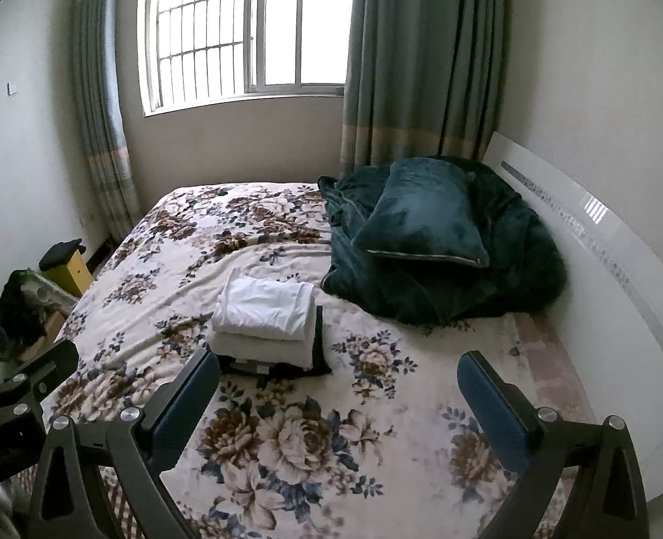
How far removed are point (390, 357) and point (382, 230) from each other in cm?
39.7

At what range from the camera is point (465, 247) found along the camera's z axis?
0.829m

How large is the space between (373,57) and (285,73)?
0.579 metres

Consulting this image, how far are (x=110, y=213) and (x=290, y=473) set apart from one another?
89.85 inches

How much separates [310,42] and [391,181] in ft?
3.614

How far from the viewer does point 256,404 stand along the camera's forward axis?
2.258 ft

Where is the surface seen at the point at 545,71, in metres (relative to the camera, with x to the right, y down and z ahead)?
(0.988, -0.923, 0.802)

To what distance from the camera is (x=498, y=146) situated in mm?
1305

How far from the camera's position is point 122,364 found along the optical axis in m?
0.703

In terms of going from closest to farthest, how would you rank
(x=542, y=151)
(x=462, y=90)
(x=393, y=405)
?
(x=393, y=405), (x=542, y=151), (x=462, y=90)

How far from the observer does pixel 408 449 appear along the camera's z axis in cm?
60.9

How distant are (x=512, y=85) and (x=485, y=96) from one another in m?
0.210

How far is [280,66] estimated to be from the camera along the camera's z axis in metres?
1.448

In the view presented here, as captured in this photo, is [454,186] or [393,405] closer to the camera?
[393,405]

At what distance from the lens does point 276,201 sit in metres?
1.423

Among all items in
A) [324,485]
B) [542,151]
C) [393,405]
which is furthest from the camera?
[542,151]

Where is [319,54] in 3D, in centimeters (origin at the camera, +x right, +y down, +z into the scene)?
(-8.4, -131.4, 139.5)

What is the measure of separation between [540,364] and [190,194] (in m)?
1.890

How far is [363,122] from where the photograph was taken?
4.806ft

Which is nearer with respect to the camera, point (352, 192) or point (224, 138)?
point (352, 192)

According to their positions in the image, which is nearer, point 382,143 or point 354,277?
point 354,277

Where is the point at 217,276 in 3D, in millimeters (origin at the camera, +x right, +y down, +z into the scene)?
(-431, 27, 1024)

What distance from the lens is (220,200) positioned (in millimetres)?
1445
